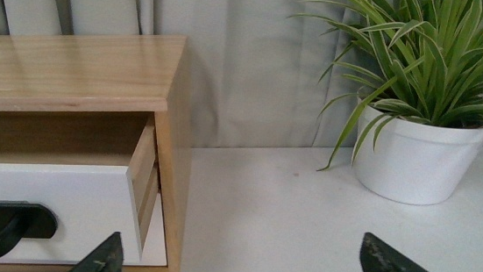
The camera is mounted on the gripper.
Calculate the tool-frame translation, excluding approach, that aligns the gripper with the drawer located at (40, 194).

left 0.114 meters, down 0.059 meters

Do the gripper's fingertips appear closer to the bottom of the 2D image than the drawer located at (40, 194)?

yes

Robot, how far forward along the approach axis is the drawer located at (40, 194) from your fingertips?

0.105 meters

